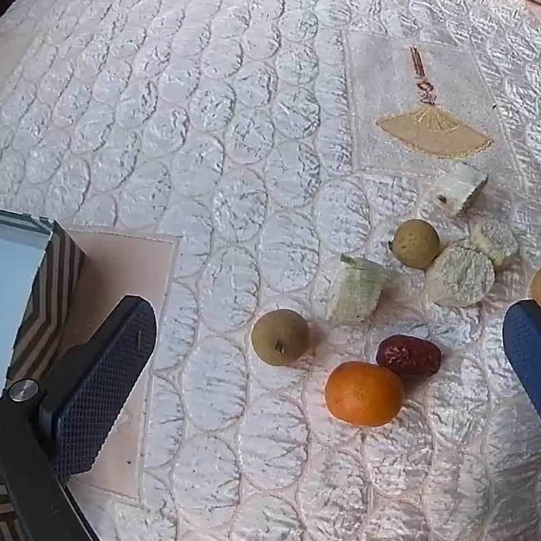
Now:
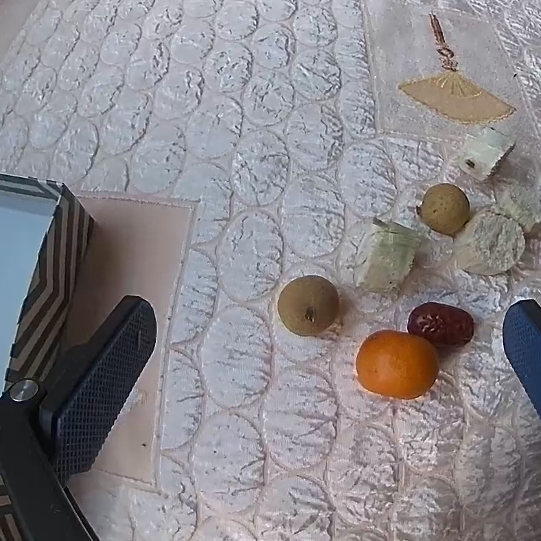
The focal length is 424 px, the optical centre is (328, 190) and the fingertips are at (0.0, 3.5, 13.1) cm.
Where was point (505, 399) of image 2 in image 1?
[474, 428]
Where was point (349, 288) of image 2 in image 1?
[322, 321]
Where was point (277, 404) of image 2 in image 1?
[252, 429]
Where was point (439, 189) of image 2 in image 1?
[409, 225]
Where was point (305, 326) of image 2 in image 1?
[276, 357]
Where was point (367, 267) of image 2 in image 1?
[336, 302]
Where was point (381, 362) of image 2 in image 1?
[346, 392]
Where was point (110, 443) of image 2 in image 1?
[98, 460]
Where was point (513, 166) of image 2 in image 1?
[489, 199]
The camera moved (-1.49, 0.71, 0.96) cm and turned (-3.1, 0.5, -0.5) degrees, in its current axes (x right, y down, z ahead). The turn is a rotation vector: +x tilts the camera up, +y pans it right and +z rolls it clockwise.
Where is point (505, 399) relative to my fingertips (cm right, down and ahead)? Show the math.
Match in image 1: (474, 428)
Lens distortion: too large to triangulate
Depth: about 16.3 cm
Right of the camera: about 8.1 cm
Down from the camera: about 9.5 cm
Offset = (right, down, depth) - fingertips = (8.1, 9.5, 16.3) - (0.0, 3.5, 13.1) = (8.1, 6.0, 3.2) cm
Between the fingers? no
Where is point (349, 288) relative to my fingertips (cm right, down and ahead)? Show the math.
Match in image 1: (322, 321)
Lens distortion: small
Corrected for the turn = (322, 321) rotated by (3.1, -0.5, 0.5) degrees = (317, 296)
Disparity in x = 317 - 349 = -32 px
Pixels from centre = 317 - 328 = -11 px
Depth = (focal length * move right - pixels from centre * move ahead) / disparity = (424 * (-1.49) - (-11) * 0.96) / (-32) = (-631.76 - (-10.56)) / (-32) = -621.2 / (-32) = 19.4 cm
Right of the camera = (x - centre x) * depth / focal length = (349 - 328) * 19.4 / 424 = 1.0 cm
Down from the camera = (y - centre y) * depth / focal length = (288 - 190) * 19.4 / 424 = 4.5 cm
Offset = (right, down, depth) - fingertips = (1.0, 4.5, 19.4) - (0.0, 3.5, 13.1) = (1.0, 1.0, 6.3) cm
Between the fingers? no
